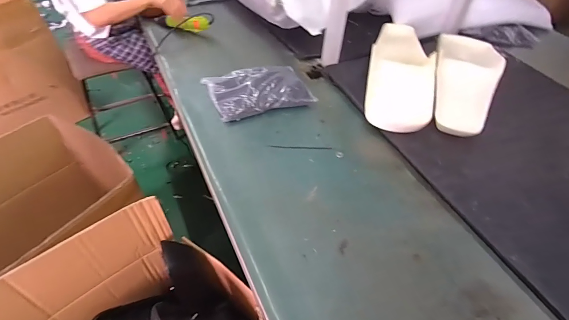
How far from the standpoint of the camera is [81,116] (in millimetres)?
1978

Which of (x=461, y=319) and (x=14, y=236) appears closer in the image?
(x=461, y=319)

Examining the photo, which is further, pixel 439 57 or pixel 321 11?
pixel 321 11

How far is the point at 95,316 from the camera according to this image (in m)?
0.798

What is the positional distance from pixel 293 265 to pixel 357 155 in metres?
0.336

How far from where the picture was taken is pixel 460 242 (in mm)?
647

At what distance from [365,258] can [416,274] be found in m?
0.097

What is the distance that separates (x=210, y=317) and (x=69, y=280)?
0.335 meters

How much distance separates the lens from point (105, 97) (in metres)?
2.244

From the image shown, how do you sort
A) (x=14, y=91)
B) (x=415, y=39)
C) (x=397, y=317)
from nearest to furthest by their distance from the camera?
1. (x=397, y=317)
2. (x=415, y=39)
3. (x=14, y=91)

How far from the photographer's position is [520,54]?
1244 millimetres

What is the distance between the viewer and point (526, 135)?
0.813 metres

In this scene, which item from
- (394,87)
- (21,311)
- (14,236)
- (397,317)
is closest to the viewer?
(397,317)

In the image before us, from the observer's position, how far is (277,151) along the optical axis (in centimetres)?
84.3

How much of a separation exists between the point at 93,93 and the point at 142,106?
0.378 metres

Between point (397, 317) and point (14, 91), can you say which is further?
point (14, 91)

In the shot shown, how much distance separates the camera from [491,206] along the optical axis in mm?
719

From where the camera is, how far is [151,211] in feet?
2.469

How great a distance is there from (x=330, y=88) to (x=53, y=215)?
43.96 inches

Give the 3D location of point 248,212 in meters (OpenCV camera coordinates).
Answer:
(-0.078, 0.115, 0.705)

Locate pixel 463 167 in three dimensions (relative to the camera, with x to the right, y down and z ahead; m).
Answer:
(0.420, 0.018, 0.755)

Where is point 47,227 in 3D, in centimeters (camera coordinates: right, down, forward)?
(-88.2, 25.1, 120.0)

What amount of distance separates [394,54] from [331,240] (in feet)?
2.410
